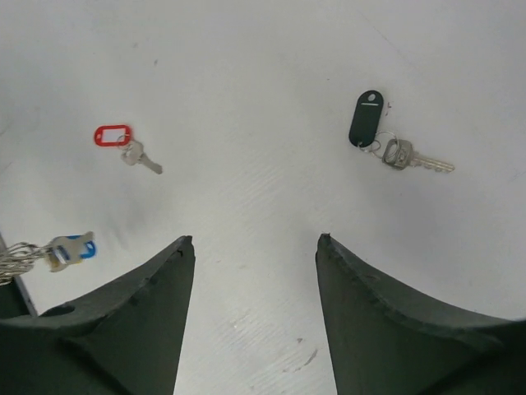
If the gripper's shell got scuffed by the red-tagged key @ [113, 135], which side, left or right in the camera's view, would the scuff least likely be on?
Right.
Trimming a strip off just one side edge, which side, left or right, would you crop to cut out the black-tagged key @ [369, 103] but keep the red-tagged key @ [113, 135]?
Right.
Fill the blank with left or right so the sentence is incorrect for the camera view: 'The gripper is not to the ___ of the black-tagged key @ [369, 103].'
Left.
